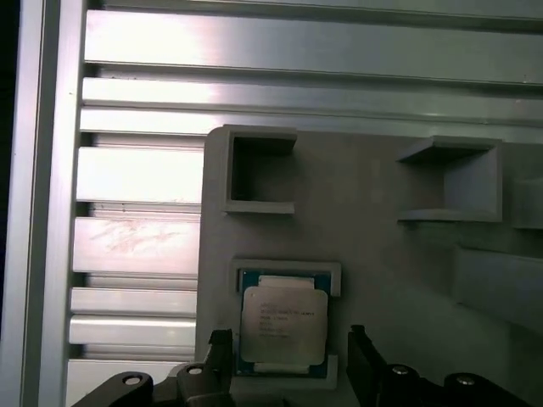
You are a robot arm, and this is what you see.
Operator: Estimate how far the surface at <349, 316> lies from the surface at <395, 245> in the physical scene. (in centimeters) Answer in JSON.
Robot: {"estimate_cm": 4.7}
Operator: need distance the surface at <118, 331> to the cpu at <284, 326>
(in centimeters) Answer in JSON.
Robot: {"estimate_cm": 9.5}
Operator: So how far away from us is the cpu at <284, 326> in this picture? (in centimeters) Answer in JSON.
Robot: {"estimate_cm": 16.8}
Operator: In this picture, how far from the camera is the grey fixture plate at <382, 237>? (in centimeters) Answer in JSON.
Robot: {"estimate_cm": 18.7}
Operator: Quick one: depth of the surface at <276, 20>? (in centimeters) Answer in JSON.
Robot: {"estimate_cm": 19.6}
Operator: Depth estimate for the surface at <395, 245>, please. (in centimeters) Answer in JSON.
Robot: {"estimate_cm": 18.7}
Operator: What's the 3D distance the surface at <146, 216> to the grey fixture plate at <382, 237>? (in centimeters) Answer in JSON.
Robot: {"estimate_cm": 13.3}
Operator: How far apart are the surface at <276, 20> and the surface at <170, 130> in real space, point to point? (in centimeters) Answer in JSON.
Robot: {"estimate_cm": 8.9}
